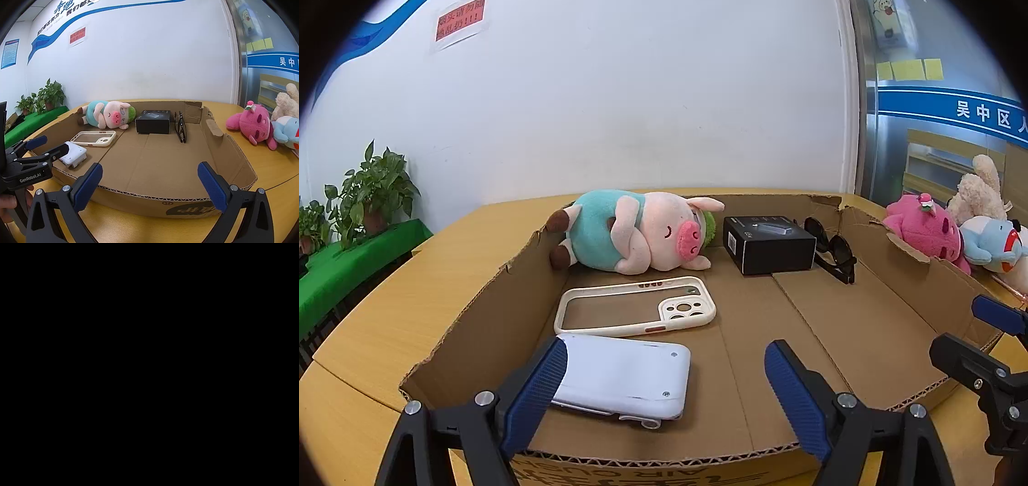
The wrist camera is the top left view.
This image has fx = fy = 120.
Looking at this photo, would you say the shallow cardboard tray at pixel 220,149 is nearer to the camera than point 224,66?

yes

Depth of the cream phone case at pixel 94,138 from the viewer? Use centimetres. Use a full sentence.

The camera sees the cream phone case at pixel 94,138 at a depth of 33.1 cm.

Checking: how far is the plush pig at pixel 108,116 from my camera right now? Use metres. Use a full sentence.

The estimated depth of the plush pig at pixel 108,116 from the camera is 0.357 m.

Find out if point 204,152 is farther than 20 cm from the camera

yes

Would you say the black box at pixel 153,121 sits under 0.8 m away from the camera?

yes

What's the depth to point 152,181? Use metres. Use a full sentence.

From where the picture was taken, point 152,181 is about 0.191 m away.

